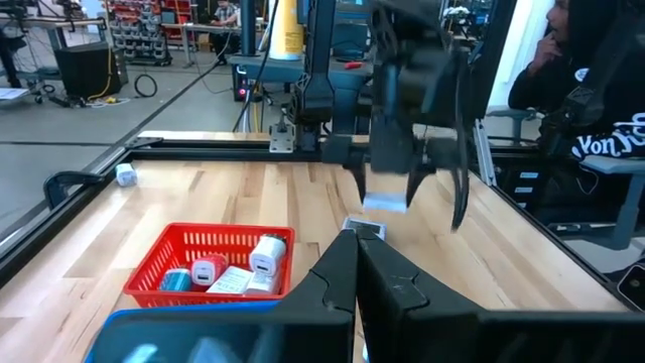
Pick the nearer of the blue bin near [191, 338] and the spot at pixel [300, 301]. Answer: the blue bin near [191, 338]
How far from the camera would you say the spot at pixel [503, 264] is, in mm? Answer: around 445 mm
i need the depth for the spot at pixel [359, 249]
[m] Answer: around 0.089 m
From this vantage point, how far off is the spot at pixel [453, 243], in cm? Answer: around 48.3 cm
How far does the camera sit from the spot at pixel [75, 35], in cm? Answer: around 362.8 cm
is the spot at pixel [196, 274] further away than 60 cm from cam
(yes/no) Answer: no
